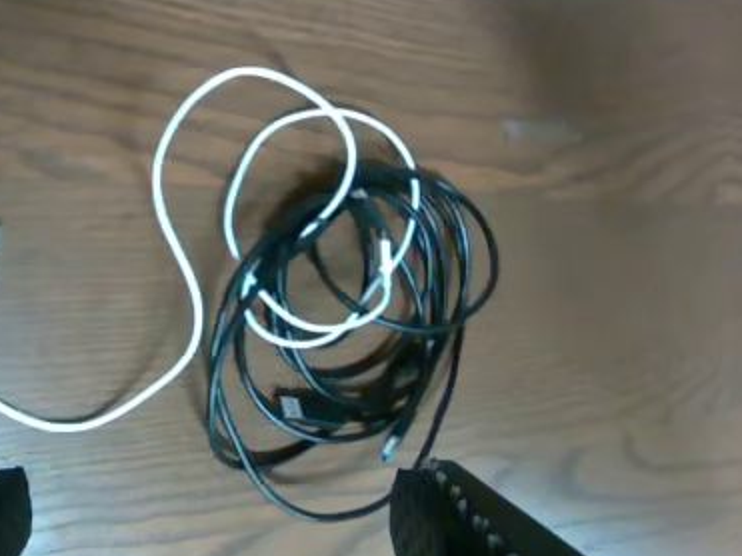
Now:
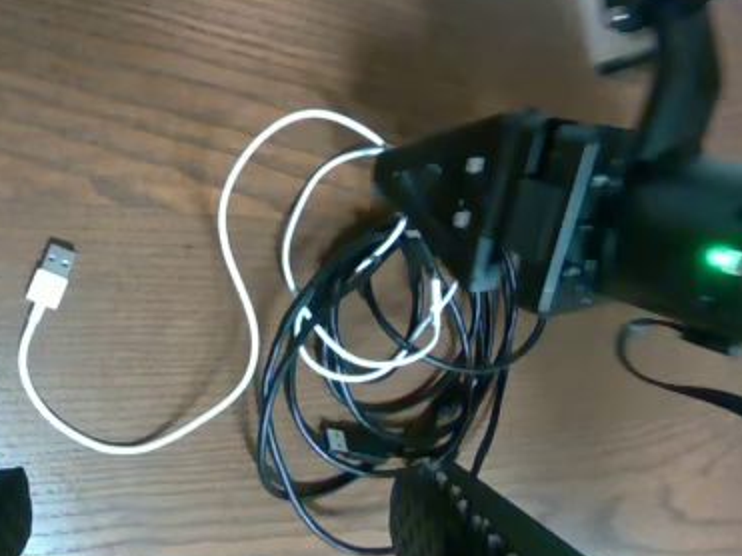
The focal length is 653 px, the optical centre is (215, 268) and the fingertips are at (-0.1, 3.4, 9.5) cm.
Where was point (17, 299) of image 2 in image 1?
out of view
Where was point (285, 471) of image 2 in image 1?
[239, 442]
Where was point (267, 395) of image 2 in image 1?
[214, 364]
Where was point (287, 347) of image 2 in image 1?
[233, 316]
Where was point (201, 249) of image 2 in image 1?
[137, 219]
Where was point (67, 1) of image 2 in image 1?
out of view
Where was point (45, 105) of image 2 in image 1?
out of view
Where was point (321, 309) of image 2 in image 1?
[267, 275]
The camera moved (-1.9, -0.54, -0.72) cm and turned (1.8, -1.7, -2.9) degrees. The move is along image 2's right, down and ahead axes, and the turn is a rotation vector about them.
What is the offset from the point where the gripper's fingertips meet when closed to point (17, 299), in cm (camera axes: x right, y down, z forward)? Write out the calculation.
Same point in image 1: out of view, so can't triangulate
Estimated depth ≈ 27.7 cm
Right of the camera = (x − centre x) × depth ÷ focal length = (17 − 215) × 27.7 ÷ 653 = -8.4 cm
Down from the camera = (y − centre y) × depth ÷ focal length = (299 − 268) × 27.7 ÷ 653 = 1.3 cm
Offset = (right, down, depth) − fingertips = (-8.4, 1.3, 27.7) − (-0.1, 3.4, 9.5) = (-8.3, -2.1, 18.2) cm
Between the fingers? no
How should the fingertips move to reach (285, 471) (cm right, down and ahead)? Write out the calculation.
Same point in image 1: (239, 442)
Lens distortion: small
Without the rotation = (239, 442) rotated by (-1.8, 1.7, 2.9) degrees = (249, 466)
Parallax in x = 249 − 285 = -36 px
Pixels from centre = 249 − 215 = 34 px
Depth = (focal length × move right − pixels from centre × move ahead) ÷ parallax = (653 × (-1.9) − 34 × (-0.72)) ÷ (-36) = (-1240.7 − (-24.48)) ÷ (-36) = -1216.22 ÷ (-36) = 33.8 cm
Right of the camera = (x − centre x) × depth ÷ focal length = (285 − 215) × 33.8 ÷ 653 = 3.6 cm
Down from the camera = (y − centre y) × depth ÷ focal length = (471 − 268) × 33.8 ÷ 653 = 10.5 cm
Offset = (right, down, depth) − fingertips = (3.6, 10.5, 33.8) − (-0.1, 3.4, 9.5) = (3.7, 7.1, 24.3) cm
Between the fingers? no
